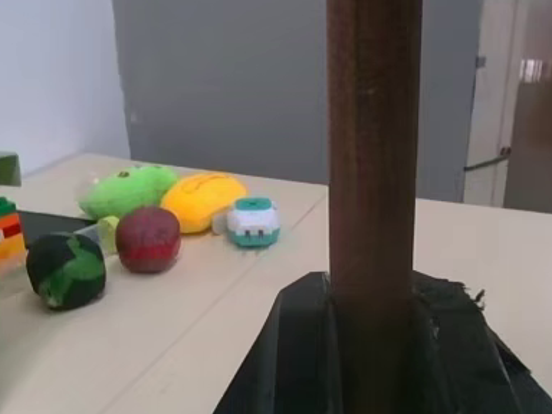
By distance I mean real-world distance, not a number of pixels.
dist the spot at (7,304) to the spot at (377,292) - 17 inches
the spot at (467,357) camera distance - 3 inches
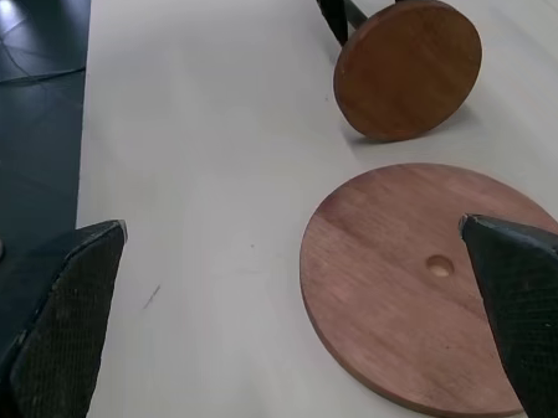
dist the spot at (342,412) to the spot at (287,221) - 4 inches
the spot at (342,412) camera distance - 9 inches
